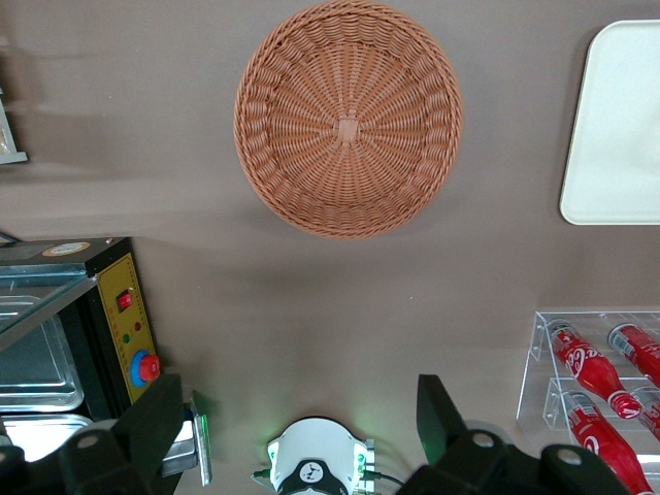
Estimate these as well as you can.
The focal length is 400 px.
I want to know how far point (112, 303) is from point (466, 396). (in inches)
23.7
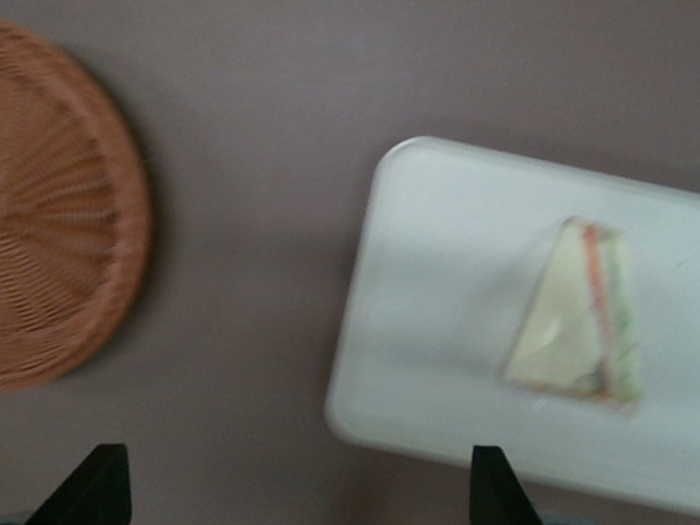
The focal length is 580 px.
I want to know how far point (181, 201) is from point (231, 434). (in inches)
8.4
